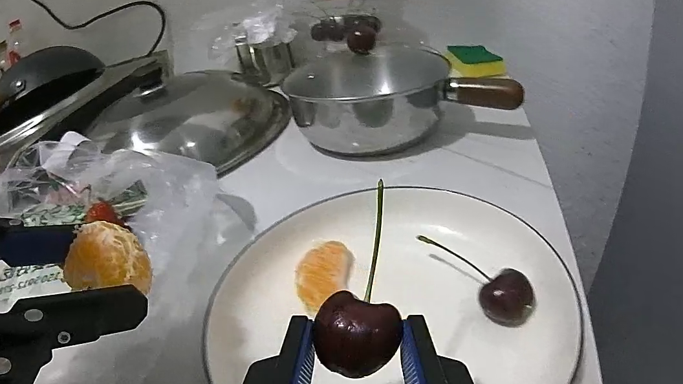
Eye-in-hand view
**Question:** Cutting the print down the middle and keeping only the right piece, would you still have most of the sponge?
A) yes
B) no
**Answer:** A

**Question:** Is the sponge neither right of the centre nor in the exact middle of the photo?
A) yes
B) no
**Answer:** B

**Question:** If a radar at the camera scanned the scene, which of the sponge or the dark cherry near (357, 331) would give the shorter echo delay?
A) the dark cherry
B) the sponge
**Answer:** A

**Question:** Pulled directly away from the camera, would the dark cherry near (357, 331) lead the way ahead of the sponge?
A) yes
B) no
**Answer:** B

